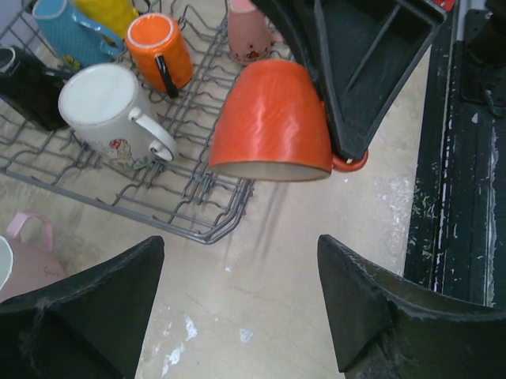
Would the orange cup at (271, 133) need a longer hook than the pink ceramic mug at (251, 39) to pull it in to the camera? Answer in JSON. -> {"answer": "no"}
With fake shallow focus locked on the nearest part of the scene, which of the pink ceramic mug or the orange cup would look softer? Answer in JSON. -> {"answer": "the pink ceramic mug"}
